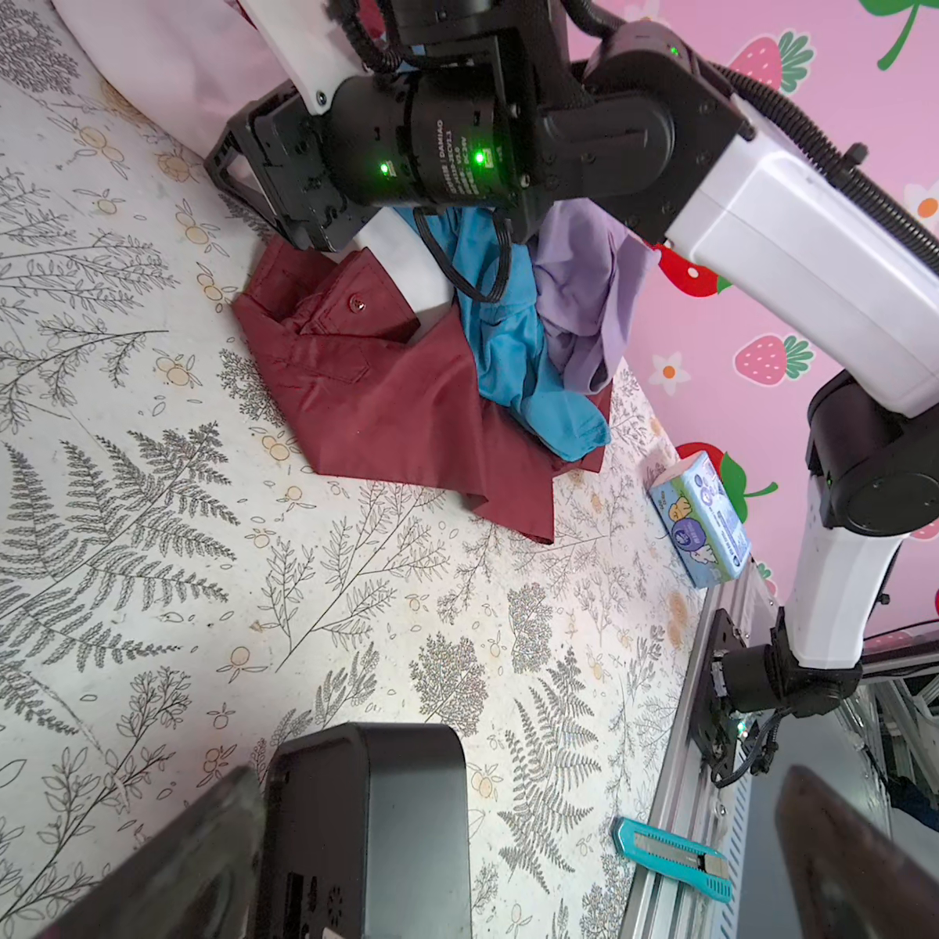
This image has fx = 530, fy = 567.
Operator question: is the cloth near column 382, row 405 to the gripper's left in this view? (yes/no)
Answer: yes
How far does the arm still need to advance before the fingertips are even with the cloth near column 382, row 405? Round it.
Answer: ~26 cm
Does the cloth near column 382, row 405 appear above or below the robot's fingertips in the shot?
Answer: above
